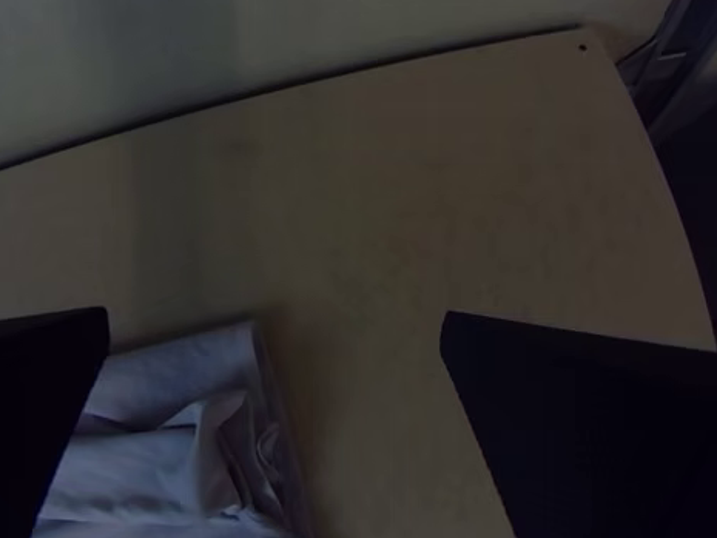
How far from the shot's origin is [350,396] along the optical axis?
337mm

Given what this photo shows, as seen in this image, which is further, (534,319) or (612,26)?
(612,26)

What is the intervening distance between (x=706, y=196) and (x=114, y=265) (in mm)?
716

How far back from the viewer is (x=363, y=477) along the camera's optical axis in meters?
0.32

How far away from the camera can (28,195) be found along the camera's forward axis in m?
0.39

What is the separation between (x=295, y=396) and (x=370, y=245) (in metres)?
0.11

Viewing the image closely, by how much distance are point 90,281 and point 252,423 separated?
0.17 metres

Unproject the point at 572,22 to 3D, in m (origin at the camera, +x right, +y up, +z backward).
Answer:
(0.192, 0.201, -0.393)

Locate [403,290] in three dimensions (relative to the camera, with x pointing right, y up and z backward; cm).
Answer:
(3.0, -1.4, -35.0)

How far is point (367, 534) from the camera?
31.5cm

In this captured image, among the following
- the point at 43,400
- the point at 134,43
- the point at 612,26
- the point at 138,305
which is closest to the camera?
the point at 43,400

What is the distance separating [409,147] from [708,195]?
512 mm

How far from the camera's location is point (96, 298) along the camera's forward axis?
0.36 metres

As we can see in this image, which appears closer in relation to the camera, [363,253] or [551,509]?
[551,509]

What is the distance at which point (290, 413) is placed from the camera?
33.7cm

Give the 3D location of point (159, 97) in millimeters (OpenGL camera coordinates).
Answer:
(-158, 136, -386)

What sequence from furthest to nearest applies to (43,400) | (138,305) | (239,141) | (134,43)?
(239,141) → (138,305) → (134,43) → (43,400)

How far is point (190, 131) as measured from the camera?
0.39 metres

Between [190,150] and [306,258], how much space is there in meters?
0.13

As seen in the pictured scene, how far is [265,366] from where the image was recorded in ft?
1.11

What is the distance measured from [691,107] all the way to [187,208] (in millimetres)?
643

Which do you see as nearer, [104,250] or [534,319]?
[534,319]

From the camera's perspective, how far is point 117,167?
388 millimetres
